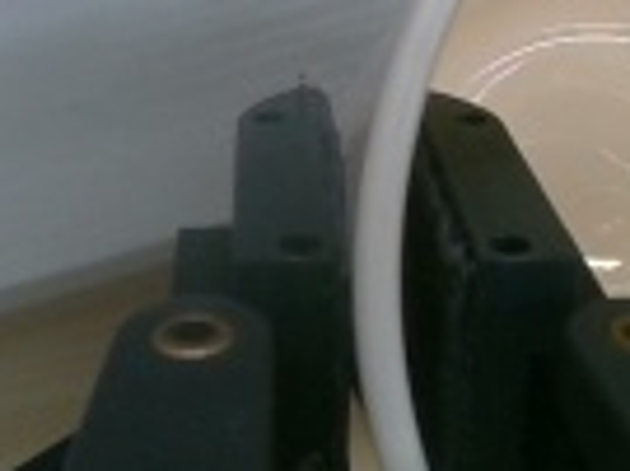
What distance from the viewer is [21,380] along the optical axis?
18.4 centimetres

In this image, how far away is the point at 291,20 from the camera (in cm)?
20.7

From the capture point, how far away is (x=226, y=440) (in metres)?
0.064

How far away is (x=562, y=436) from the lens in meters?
0.077

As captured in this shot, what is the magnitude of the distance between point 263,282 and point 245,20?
0.441 ft

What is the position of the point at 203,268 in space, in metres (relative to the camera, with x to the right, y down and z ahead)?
(-0.010, 0.003, 0.088)

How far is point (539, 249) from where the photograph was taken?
79 mm

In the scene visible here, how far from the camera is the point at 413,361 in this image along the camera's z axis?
0.090 meters

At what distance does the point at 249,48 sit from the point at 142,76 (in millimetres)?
22

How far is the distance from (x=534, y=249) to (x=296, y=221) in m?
0.019

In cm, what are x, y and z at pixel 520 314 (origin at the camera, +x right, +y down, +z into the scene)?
(1.5, 0.6, 7.9)

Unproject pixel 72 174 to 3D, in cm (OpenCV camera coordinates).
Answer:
(-4.5, -1.1, 18.6)

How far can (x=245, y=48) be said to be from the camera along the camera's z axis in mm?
202

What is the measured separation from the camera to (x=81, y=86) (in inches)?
7.66

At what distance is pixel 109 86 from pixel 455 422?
0.433 ft

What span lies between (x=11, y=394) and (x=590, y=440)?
0.135 m

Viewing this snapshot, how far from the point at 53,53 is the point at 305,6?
53mm

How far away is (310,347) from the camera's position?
81 millimetres
